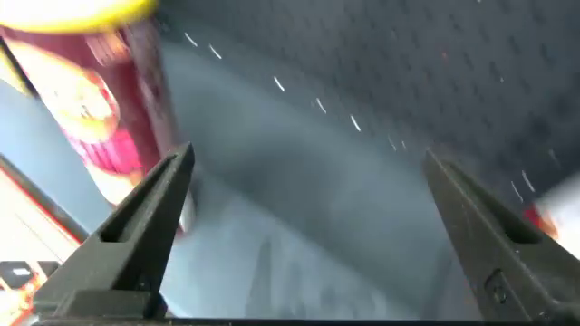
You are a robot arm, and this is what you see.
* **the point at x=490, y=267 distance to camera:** 0.081 meters
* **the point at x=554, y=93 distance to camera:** 0.257 meters
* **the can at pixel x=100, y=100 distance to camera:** 0.151 meters
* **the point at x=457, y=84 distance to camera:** 0.295 meters
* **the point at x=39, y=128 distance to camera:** 0.334 meters
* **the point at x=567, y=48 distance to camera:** 0.237 meters
